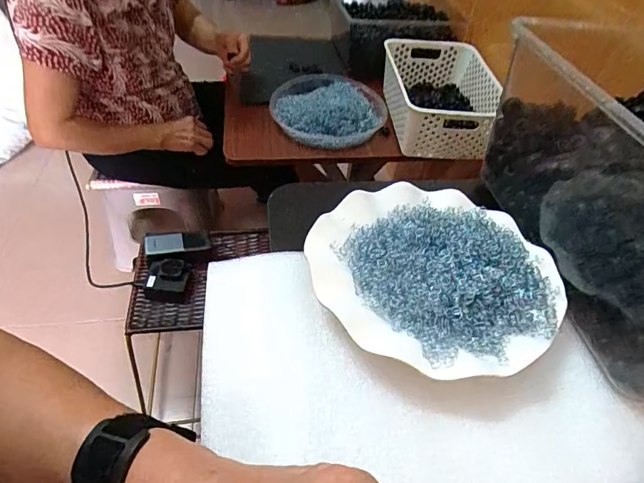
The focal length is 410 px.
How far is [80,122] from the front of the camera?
75.2cm

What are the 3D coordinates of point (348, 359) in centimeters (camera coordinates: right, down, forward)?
(1.8, 8.0, 28.1)

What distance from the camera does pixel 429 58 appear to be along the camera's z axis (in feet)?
3.253

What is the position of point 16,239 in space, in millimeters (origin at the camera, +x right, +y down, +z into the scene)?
(-1189, -7, 1612)

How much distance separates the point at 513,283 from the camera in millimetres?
298

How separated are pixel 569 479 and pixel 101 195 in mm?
1056

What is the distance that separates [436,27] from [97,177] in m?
0.879

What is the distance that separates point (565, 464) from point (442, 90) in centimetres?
100.3

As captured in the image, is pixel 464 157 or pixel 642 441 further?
pixel 464 157

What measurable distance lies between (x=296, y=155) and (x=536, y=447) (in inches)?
25.53

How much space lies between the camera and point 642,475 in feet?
0.804

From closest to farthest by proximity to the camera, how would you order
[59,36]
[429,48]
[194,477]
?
1. [194,477]
2. [59,36]
3. [429,48]

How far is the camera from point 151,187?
1.012m

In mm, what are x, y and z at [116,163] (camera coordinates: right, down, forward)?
(-471, -179, 950)

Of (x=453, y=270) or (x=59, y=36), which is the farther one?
(x=59, y=36)

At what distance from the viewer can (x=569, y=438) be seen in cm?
26.0

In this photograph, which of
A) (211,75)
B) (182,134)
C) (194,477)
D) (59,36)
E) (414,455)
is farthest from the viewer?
(211,75)

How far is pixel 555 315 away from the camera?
28.6 cm

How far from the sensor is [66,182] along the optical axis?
4.847 ft

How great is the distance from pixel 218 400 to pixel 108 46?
0.733 metres

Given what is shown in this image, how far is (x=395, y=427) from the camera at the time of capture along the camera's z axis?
255mm

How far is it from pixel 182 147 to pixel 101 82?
0.189 m

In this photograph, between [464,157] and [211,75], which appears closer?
[464,157]
